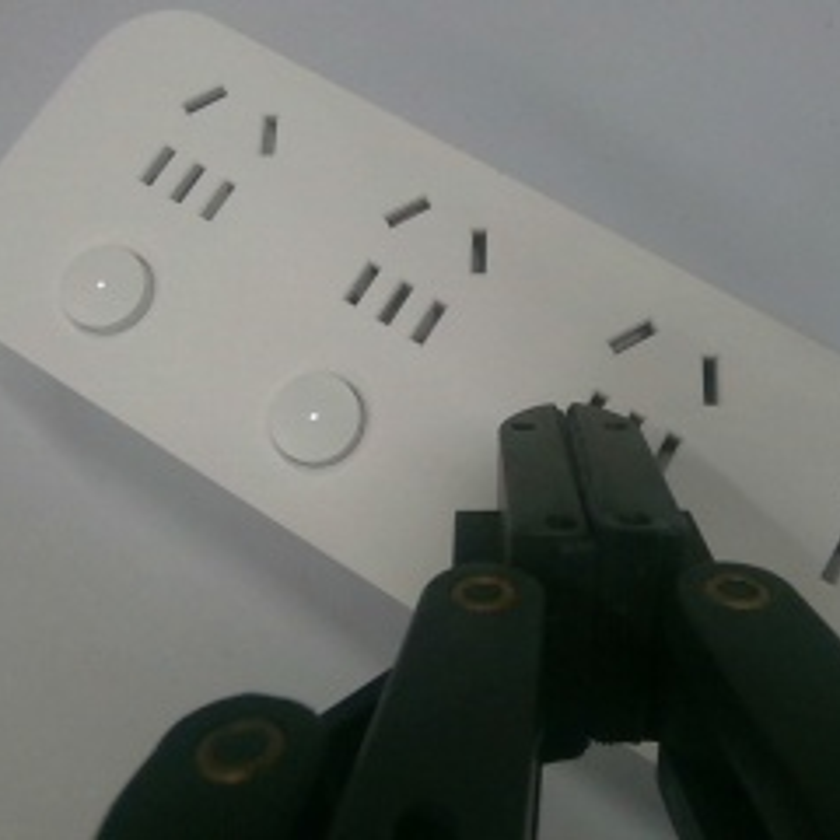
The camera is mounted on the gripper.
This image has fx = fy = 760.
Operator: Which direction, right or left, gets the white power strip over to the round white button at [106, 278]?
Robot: left
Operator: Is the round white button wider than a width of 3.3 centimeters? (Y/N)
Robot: N
